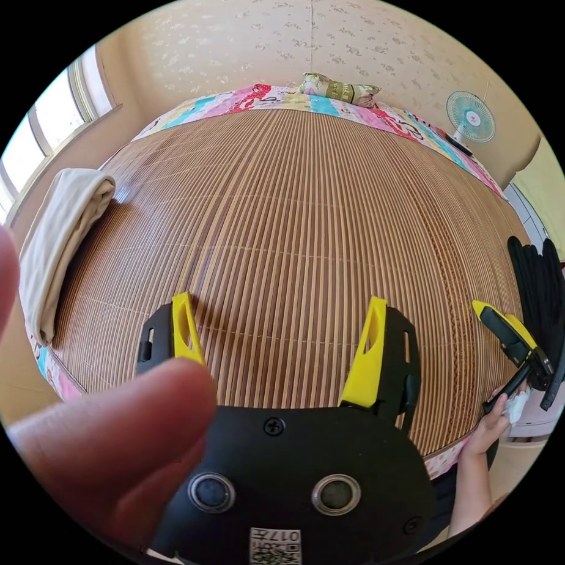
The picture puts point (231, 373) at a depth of 12.0 centimetres.
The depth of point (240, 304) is 14.5 centimetres.
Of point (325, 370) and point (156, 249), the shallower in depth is point (325, 370).
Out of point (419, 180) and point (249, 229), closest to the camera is point (249, 229).
